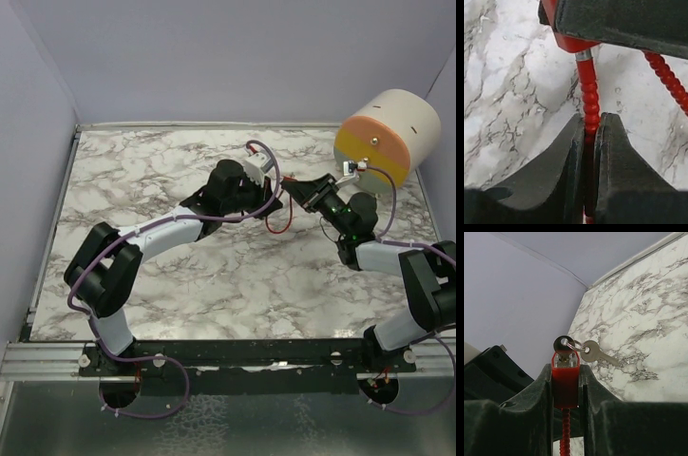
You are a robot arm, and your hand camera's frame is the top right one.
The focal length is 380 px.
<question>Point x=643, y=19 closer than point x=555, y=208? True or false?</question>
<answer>False</answer>
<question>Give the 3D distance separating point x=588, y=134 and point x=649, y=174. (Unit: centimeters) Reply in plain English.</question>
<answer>Somewhere around 3.8 cm.</answer>
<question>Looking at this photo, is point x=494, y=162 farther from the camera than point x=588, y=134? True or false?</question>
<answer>True</answer>
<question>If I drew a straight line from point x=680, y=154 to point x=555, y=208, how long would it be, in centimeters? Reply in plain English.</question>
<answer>approx 29.1 cm</answer>
